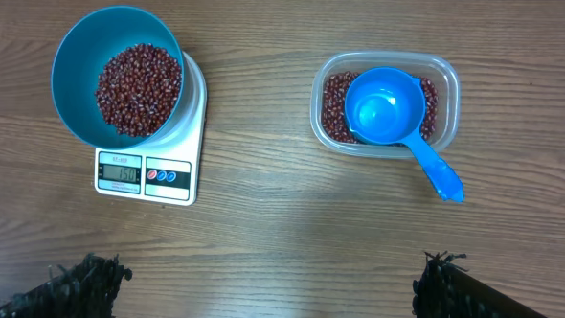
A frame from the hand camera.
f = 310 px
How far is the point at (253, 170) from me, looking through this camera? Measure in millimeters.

Estimated at 435 millimeters.

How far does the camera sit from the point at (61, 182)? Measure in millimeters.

The depth is 460 millimeters.

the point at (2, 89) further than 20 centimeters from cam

yep

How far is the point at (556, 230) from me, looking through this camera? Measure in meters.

0.397 meters.

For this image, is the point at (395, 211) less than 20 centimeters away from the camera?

nope

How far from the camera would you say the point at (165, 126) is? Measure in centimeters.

Roughly 34.8 centimeters from the viewpoint.

